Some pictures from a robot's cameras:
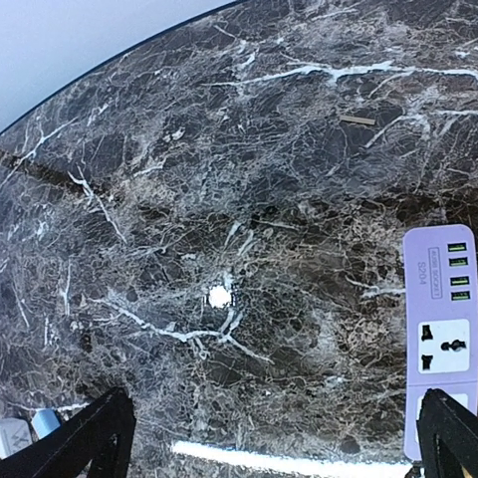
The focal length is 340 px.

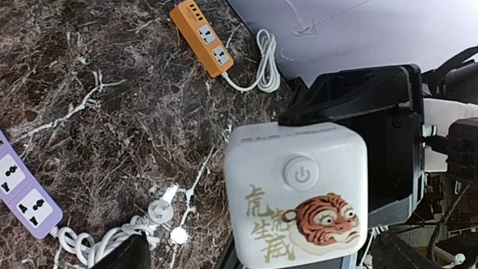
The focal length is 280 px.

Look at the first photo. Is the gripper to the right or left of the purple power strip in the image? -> left
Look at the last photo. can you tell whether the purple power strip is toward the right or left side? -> left
